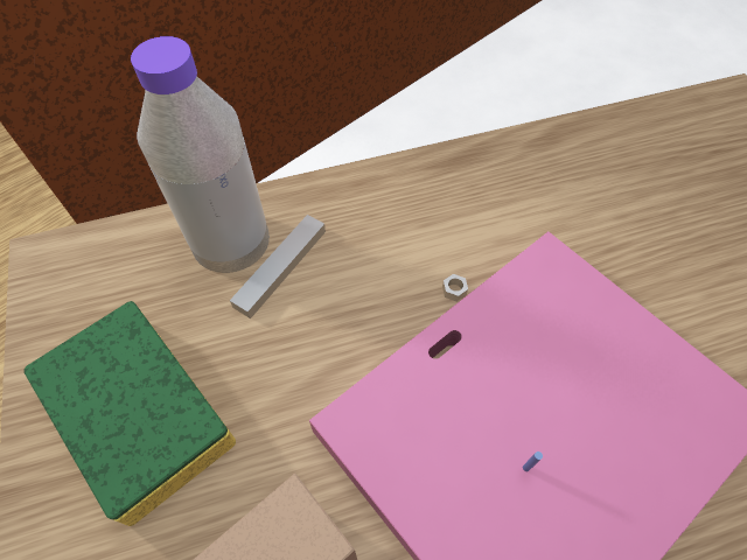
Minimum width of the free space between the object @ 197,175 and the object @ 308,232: 1.0 cm
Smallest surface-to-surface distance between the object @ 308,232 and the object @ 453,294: 10.0 cm
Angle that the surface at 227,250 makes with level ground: 90°
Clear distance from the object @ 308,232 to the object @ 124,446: 5.0 cm
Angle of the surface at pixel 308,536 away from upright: 90°
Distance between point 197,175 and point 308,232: 11.1 cm
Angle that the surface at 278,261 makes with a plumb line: 90°
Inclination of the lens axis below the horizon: 58°
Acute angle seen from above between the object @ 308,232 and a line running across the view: 57°
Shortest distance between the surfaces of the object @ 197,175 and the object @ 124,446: 5.5 cm
